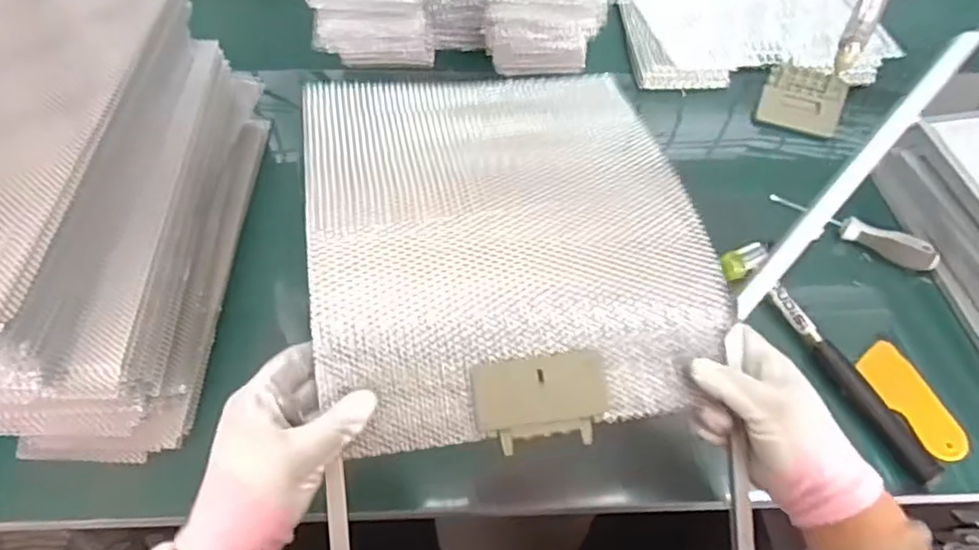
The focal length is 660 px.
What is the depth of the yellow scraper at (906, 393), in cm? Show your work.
Edges: (868, 348), (965, 458)
True span: about 12.6 cm
Apparent span = sqrt((965 - 868)^2 + (458 - 348)^2) = 147 px
Distance from the camera = focal length * true span / apparent span = 660 * 12.6 / 147 = 56.6 cm
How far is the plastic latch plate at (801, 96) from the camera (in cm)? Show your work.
Edges: (762, 88), (842, 110)
True span: about 9.4 cm
Apparent span = sqrt((842 - 762)^2 + (110 - 88)^2) = 83 px
Distance from the camera = focal length * true span / apparent span = 660 * 9.4 / 83 = 74.7 cm
